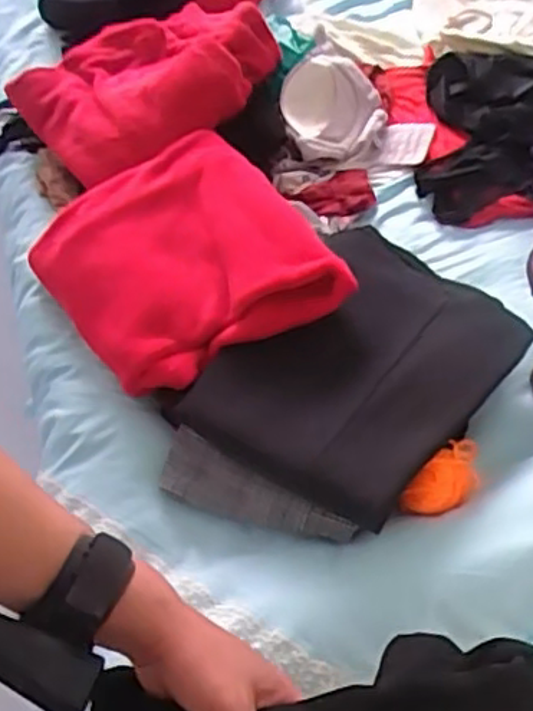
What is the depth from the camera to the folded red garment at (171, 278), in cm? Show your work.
Edges: (86, 344), (282, 197)
Real size parallel to the image plane ~ 26.9 cm
Size in the image = sqrt((282 - 86)**2 + (344 - 197)**2) = 245 px
Focal length ~ 830 px
Depth = focal length * real size / size in the image = 830 * 26.9 / 245 = 91.1 cm
